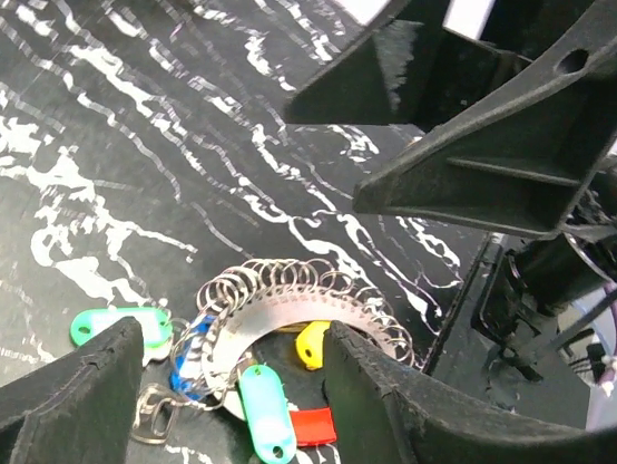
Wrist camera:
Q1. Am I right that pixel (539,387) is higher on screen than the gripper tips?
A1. No.

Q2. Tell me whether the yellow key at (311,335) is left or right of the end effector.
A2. The yellow key at (311,335) lies to the gripper's right.

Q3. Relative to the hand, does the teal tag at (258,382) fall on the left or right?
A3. Horizontally, the teal tag at (258,382) is offset from the gripper to the right.

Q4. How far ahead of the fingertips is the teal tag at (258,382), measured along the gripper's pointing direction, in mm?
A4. Moving straight along its axis, the tool tip reaches the level of the teal tag at (258,382) after 30 mm.

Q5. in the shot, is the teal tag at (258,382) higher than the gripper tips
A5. No.

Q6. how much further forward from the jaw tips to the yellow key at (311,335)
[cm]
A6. For the fingertips to be even with the yellow key at (311,335), the arm must advance 7.0 cm.

